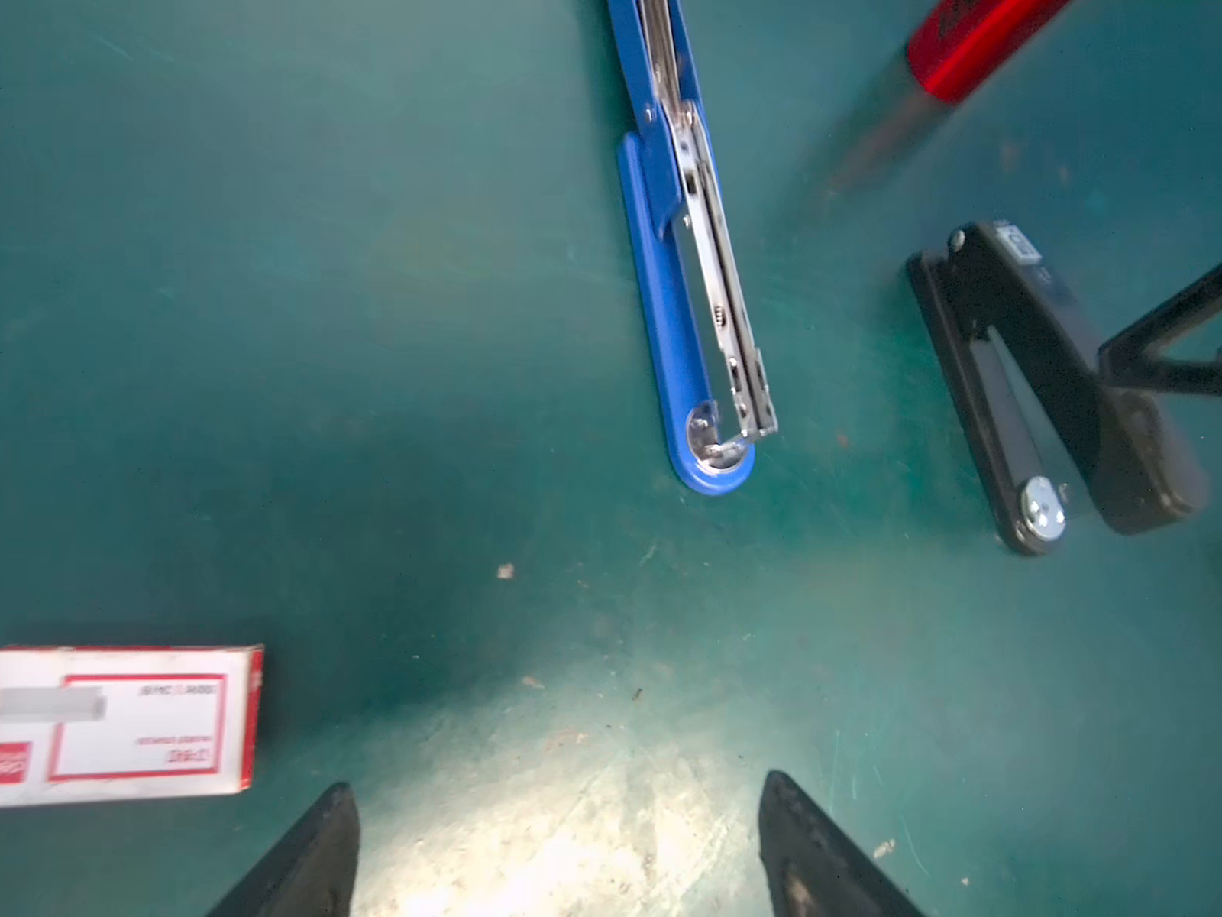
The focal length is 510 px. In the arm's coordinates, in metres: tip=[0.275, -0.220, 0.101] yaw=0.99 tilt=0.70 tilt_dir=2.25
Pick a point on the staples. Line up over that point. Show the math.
Staples: pixel (101, 727)
Where the gripper would land: (486, 699)
Gap right in the picture ≈ -0.109 m
Gap up in the picture ≈ 0.000 m
Picture right, in the arm's axes = (cos(yaw), sin(yaw)) = (cos(0.99), sin(0.99)) = (0.549, 0.836)
Picture up, in the arm's axes = (-sin(yaw), cos(yaw)) = (-0.836, 0.549)
Move = gap right × picture right + gap up × picture up = -0.109 × (0.549, 0.836) + 0.000 × (-0.836, 0.549) = (-0.060, -0.091) m
New position = tip + move = (0.275, -0.220) + (-0.060, -0.091) = (0.215, -0.311) m
Distance to move = √((-0.060)² + (-0.091)²) = 0.109 m
Lined up before the move (within 0.02 m)? 0.109 ≥ 0.02, so no
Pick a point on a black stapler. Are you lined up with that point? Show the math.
Black stapler: pixel (1047, 398)
Where the gripper would land: (486, 699)
Gap right in the picture ≈ 0.234 m
Gap up in the picture ≈ 0.112 m
Picture right, in the arm's axes = (cos(yaw), sin(yaw)) = (cos(0.99), sin(0.99)) = (0.549, 0.836)
Picture up, in the arm's axes = (-sin(yaw), cos(yaw)) = (-0.836, 0.549)
Move = gap right × picture right + gap up × picture up = 0.234 × (0.549, 0.836) + 0.112 × (-0.836, 0.549) = (0.035, 0.257) m
New position = tip + move = (0.275, -0.220) + (0.035, 0.257) = (0.310, 0.037) m
Distance to move = √(0.035² + 0.257²) = 0.259 m
Lined up (within 0.02 m)? 0.259 ≥ 0.02, so no
